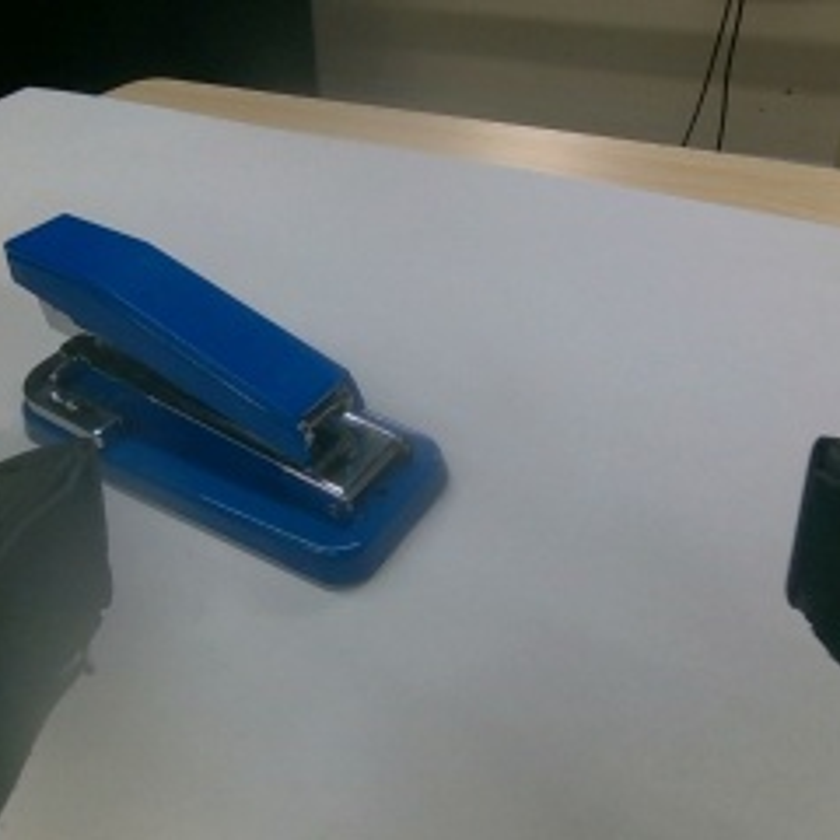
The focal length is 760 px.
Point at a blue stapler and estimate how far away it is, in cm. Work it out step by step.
Position in the image: (239, 435)
Opposite edges: (149, 499), (254, 313)
Size in the image = sqrt((254 - 149)^2 + (499 - 313)^2) = 214 px
Real size ≈ 5.8 cm
Distance from the camera = focal length * real size / size in the image = 760 * 5.8 / 214 = 20.6 cm
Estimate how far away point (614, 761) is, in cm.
14.4
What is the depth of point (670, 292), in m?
0.260
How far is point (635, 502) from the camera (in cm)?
19.2
